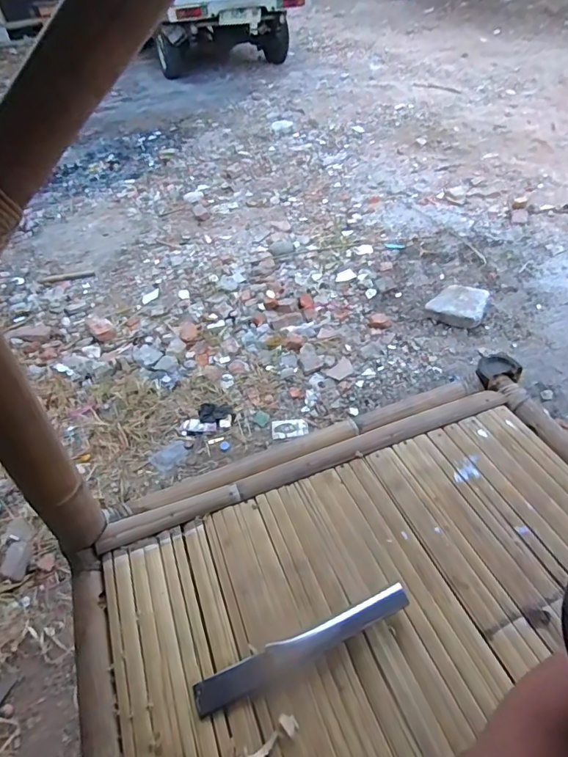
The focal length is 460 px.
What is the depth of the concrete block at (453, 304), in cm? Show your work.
Endpoints: (424, 306), (487, 306)
Actual size: about 25.0 cm
Size in pixels = 487 - 424 = 63 px
Depth = focal length * actual size / size in pixels = 460 * 25.0 / 63 = 182.5 cm
